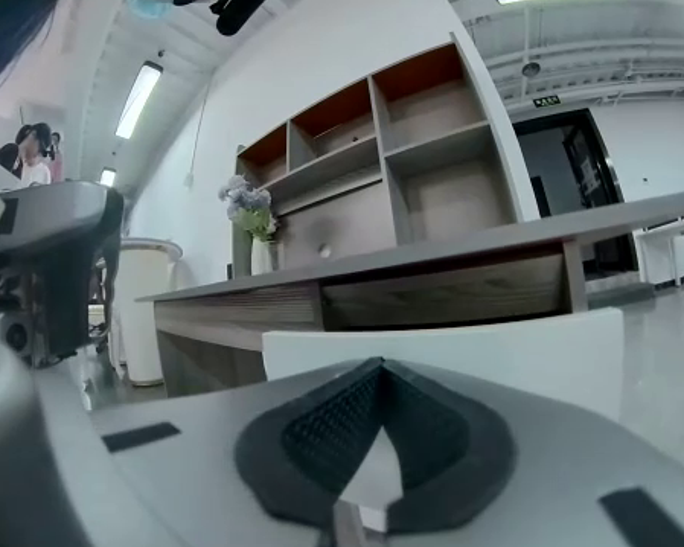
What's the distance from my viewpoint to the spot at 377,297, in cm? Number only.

19.9

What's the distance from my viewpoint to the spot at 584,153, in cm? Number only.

192.7

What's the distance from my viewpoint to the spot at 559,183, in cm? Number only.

232.4

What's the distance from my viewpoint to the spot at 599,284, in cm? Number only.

171.2

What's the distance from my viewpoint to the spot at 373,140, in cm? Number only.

51.7

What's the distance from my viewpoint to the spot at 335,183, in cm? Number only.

71.1

